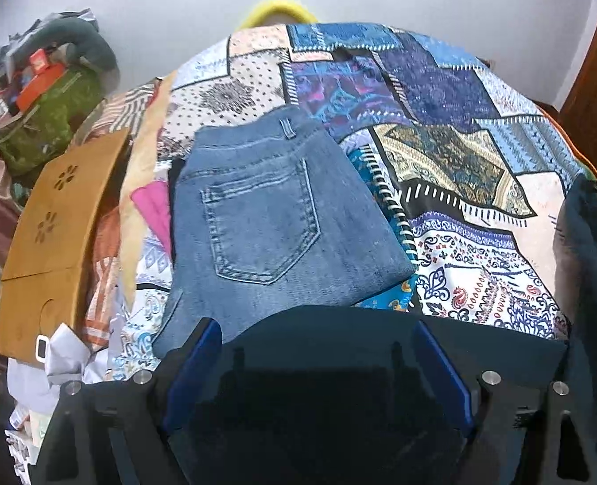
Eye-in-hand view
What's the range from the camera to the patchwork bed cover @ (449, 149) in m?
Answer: 0.298 m
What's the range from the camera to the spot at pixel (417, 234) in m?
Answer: 0.221 m
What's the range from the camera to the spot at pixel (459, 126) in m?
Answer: 0.378 m
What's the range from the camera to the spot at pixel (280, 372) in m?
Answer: 0.143 m
